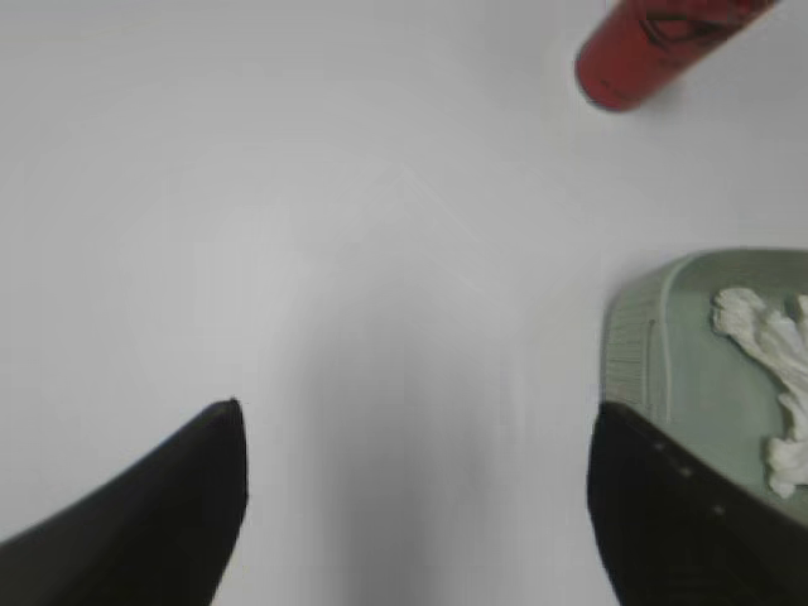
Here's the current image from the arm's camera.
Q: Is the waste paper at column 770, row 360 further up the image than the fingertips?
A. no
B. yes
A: B.
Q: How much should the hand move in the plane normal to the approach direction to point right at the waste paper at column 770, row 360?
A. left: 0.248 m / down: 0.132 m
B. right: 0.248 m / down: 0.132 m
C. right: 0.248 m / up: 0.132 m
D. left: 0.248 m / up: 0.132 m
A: B.
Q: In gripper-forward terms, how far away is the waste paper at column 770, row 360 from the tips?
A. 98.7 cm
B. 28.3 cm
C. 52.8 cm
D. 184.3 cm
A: B.
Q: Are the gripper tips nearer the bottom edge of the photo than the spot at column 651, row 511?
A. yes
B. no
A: B.
